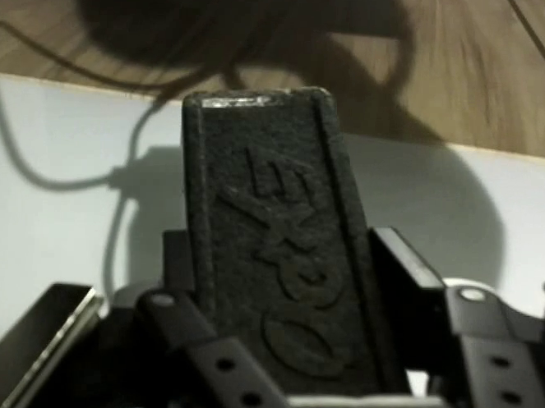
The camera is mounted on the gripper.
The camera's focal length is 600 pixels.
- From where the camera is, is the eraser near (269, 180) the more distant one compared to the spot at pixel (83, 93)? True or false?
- false
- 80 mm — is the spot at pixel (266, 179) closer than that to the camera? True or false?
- false
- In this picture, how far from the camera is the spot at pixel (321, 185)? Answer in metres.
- 0.176 m
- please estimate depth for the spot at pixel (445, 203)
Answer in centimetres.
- 50.7 cm
